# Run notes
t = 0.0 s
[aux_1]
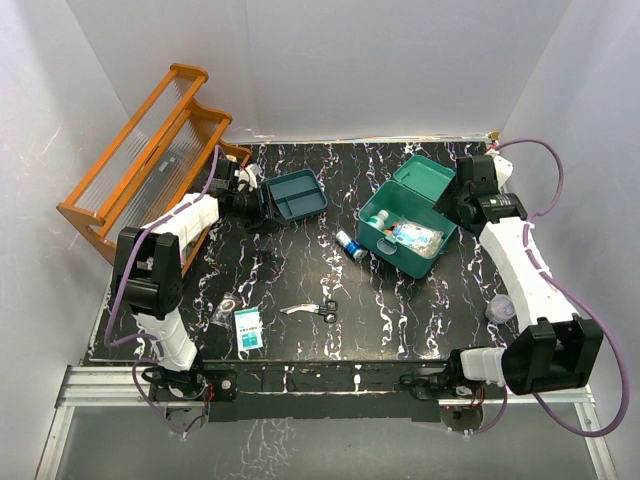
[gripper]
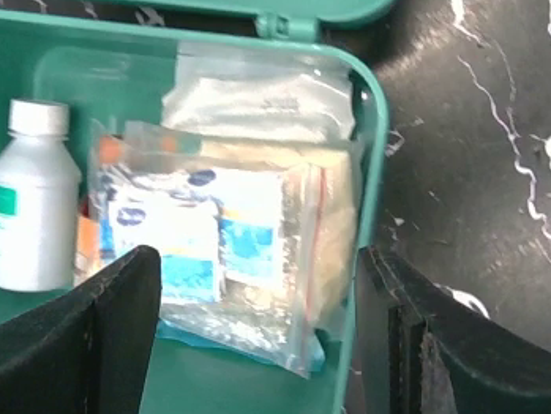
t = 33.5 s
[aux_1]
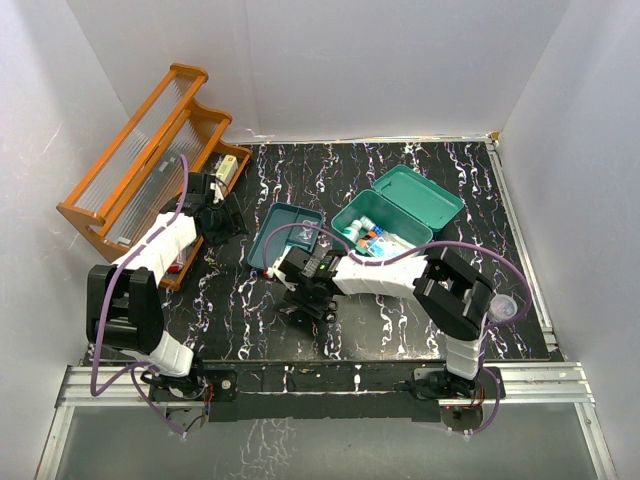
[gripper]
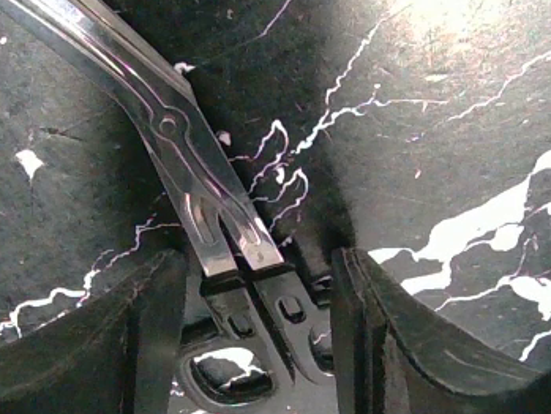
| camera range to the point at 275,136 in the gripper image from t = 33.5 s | 5.3 in |
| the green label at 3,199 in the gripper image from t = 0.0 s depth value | 12.6 in |
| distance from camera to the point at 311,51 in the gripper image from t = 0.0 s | 7.7 in |
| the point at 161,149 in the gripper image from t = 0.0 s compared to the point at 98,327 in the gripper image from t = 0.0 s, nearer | the point at 98,327 in the gripper image from t = 0.0 s |
